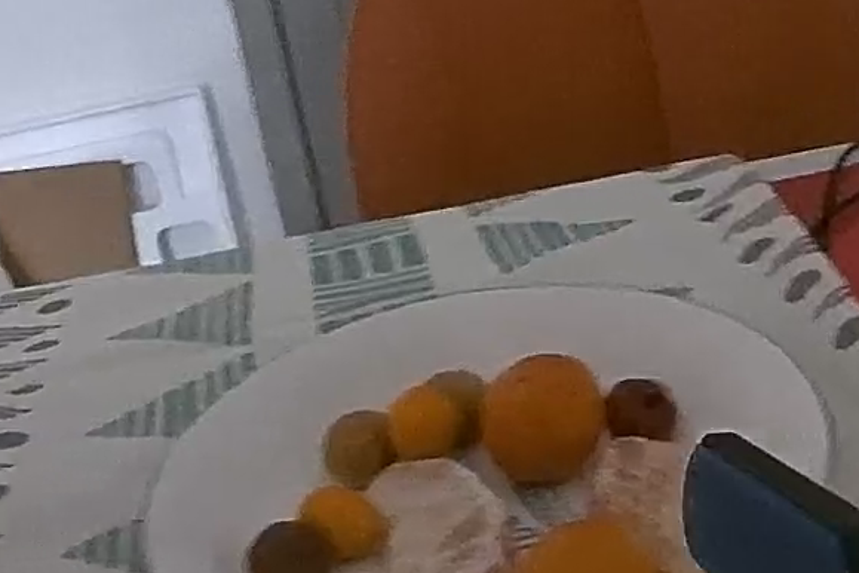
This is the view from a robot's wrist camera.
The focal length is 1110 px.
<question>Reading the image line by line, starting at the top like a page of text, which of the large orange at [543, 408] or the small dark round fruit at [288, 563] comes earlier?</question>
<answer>The large orange.</answer>
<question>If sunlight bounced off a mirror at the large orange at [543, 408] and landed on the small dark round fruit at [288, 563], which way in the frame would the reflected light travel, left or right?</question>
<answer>Left.</answer>
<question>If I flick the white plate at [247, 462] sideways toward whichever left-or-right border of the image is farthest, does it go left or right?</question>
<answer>Right.</answer>
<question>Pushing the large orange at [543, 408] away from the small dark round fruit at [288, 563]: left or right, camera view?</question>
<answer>Right.</answer>
